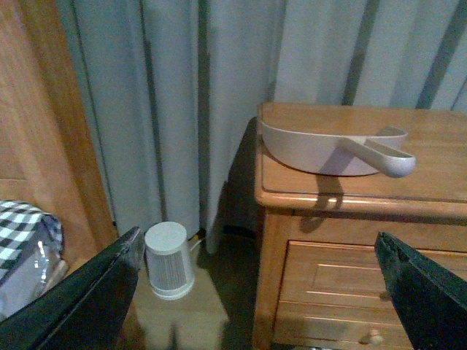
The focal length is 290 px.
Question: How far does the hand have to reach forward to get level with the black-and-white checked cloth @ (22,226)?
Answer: 0.168 meters

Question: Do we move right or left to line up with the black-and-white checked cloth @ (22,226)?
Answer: left

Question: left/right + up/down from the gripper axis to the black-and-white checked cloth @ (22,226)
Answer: left 0.236 meters, then down 0.132 meters

